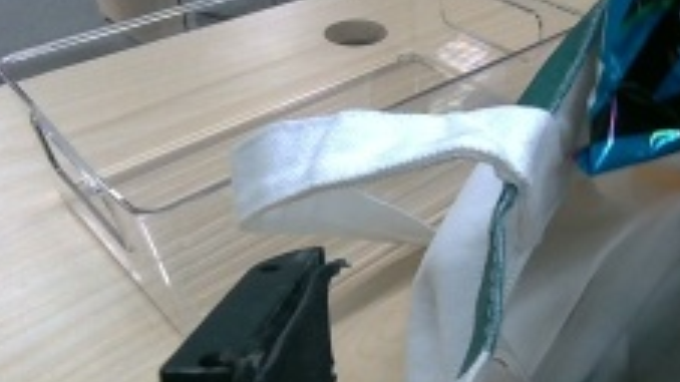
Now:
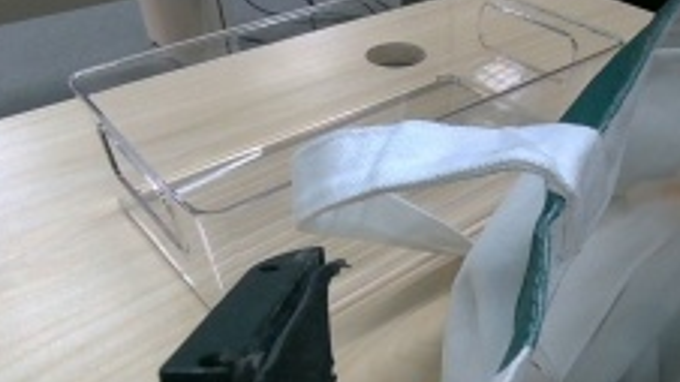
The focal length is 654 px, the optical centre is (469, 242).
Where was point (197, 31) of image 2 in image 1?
[150, 7]
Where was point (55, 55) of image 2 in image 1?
[1, 32]
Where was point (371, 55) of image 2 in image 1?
[330, 33]
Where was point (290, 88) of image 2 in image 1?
[244, 69]
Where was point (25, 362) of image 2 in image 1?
out of view
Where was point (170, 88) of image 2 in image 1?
[115, 71]
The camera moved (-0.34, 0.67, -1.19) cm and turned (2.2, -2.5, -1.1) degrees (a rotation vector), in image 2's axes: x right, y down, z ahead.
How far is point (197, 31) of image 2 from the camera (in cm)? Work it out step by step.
In image 1: (150, 7)
Lens distortion: small
With the camera's turn undone = (150, 7) rotated by (-2.2, 2.5, 1.1) degrees = (193, 34)
Disparity in x = 193 − 197 = -4 px, too small to triangulate
Depth ≈ 174.1 cm
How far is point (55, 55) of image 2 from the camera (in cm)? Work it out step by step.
In image 1: (1, 32)
Lens distortion: small
With the camera's turn undone = (1, 32) rotated by (-2.2, 2.5, 1.1) degrees = (52, 57)
Disparity in x = 52 − 55 = -3 px, too small to triangulate
Depth ≈ 198.0 cm
